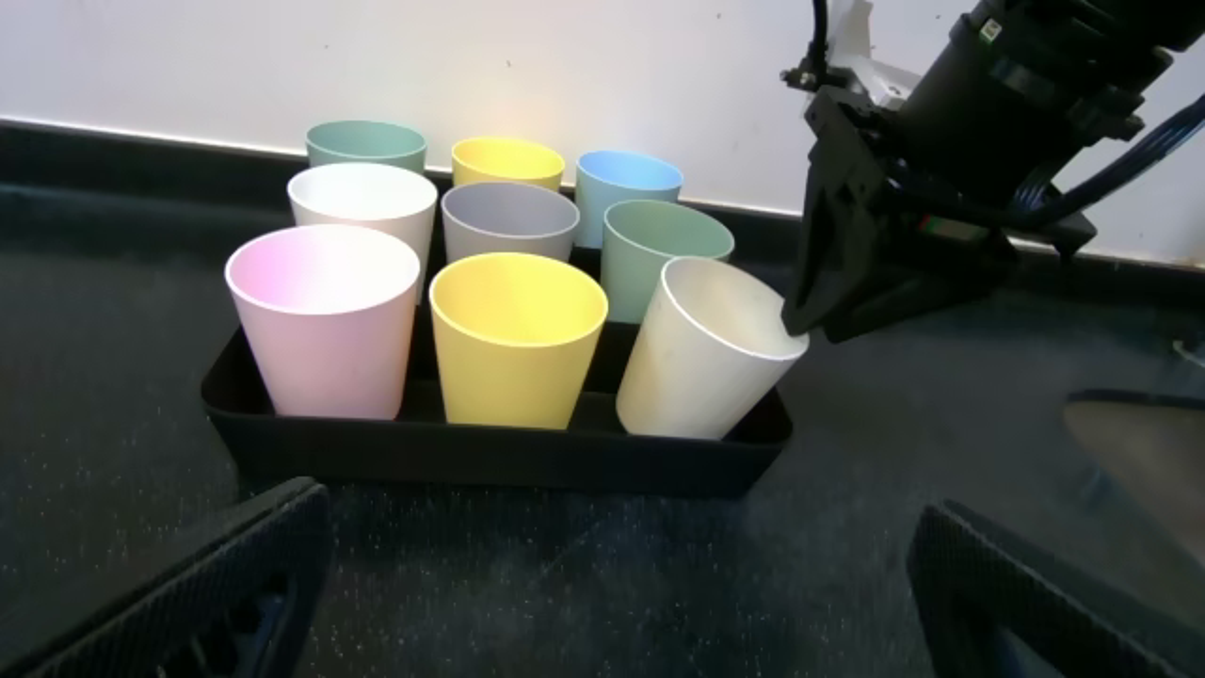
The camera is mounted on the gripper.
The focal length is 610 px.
**Question:** Does the width of the white cup at <718, 351> exceed 3 centimetres? Return JSON.
**Answer:** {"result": true}

**Question:** Test: the yellow cup at <516, 302> width greater than 10 centimetres? Return JSON.
**Answer:** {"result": false}

**Question:** please estimate depth for the pink cup at <321, 279>
Report lengths in centimetres. Return JSON.
**Answer:** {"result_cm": 28.3}

